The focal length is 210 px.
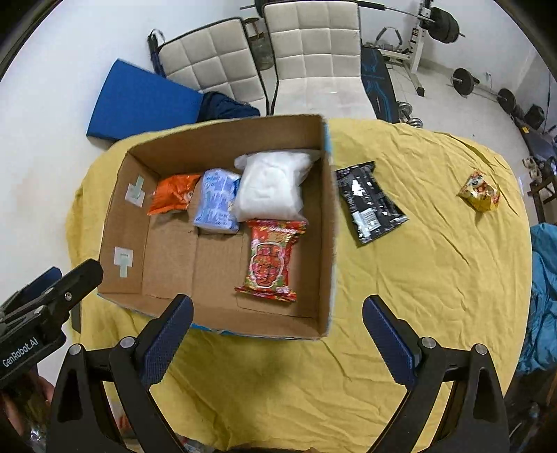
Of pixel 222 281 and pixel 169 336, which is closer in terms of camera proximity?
pixel 169 336

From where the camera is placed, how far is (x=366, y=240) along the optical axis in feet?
0.951

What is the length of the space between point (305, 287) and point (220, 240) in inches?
5.89

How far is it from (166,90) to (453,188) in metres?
0.908

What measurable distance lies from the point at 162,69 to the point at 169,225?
0.765 metres

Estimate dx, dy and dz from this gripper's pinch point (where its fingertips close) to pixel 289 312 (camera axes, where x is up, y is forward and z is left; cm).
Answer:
(-6.9, 15.9, -1.6)

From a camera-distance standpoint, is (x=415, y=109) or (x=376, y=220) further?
(x=415, y=109)

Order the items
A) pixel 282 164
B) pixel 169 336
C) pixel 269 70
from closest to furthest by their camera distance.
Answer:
pixel 169 336 < pixel 282 164 < pixel 269 70

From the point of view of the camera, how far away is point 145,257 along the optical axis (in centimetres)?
35.0

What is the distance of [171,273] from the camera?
333mm

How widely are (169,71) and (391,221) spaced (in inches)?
38.01

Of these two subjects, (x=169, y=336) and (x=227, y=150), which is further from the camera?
(x=227, y=150)

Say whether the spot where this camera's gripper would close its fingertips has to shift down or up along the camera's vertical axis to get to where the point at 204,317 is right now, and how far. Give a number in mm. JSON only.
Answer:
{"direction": "down", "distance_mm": 65}

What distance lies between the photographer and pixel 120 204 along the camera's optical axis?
293mm

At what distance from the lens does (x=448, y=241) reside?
266mm

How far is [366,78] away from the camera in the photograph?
1.046m

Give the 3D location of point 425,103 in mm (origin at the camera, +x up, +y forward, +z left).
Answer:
(1009, 1105, -1118)

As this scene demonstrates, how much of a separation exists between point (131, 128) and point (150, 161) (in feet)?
1.230

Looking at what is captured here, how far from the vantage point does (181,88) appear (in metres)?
0.639

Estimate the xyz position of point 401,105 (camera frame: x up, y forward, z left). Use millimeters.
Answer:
(823, 1003, -780)

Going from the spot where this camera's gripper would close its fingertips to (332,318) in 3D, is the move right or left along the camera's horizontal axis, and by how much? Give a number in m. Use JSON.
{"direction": "right", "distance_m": 0.076}

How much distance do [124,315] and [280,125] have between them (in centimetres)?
42.9

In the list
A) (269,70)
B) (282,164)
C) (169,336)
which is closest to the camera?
(169,336)

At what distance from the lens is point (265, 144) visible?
0.286m

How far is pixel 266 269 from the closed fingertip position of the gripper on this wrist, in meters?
0.151

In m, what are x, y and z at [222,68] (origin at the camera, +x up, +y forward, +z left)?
(0.679, 0.652, 0.220)

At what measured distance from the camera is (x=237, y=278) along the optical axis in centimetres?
31.4
